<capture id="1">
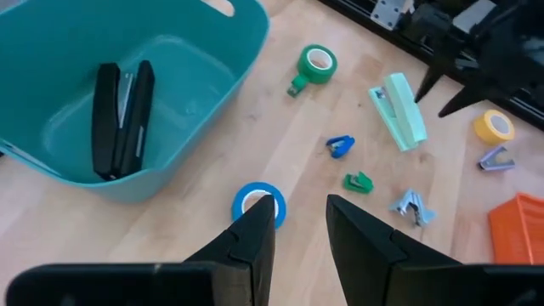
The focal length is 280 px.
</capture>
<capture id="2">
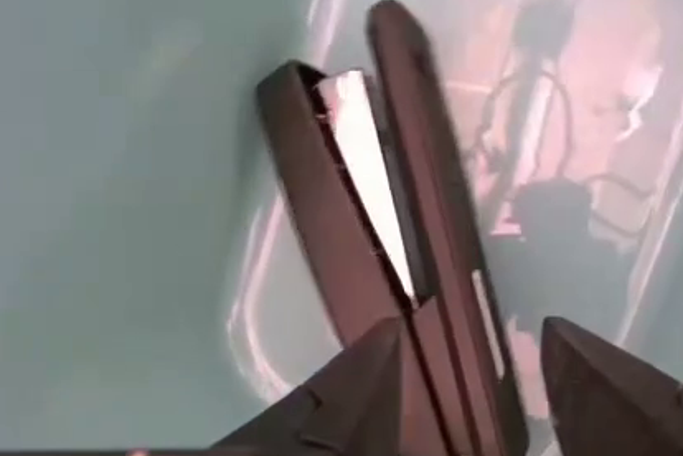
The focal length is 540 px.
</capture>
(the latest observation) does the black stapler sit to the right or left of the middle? right
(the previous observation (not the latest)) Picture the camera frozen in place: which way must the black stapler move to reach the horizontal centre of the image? right
